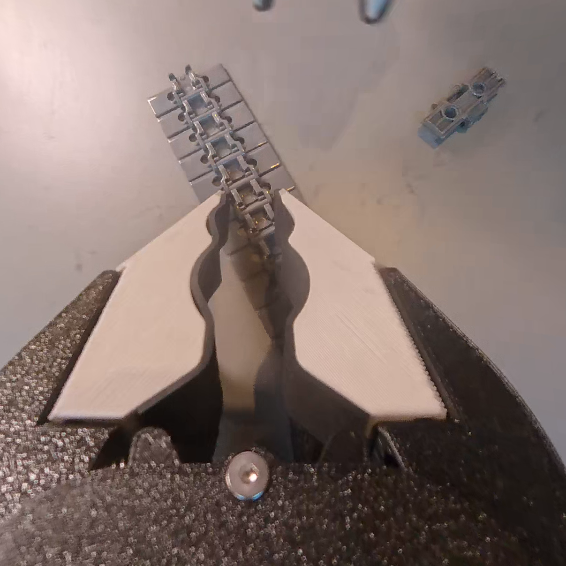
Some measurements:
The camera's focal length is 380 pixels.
From where the picture was taken, the surface at (231, 339) is about 147 mm away.
In this image, the depth of the surface at (12, 91) is roughly 163 mm.
Depth-wise, of the surface at (368, 116) and the surface at (490, 399), the nearer is the surface at (490, 399).
The camera depth at the surface at (118, 306) is 83 mm.
Taking depth into account, the surface at (368, 116) and the surface at (210, 283) are 109 mm apart.
The picture puts the surface at (210, 283) at a depth of 100 mm.
A string stretched from the surface at (514, 276) to the surface at (490, 399) would measure 94 mm.
The surface at (514, 276) is at a depth of 149 mm.
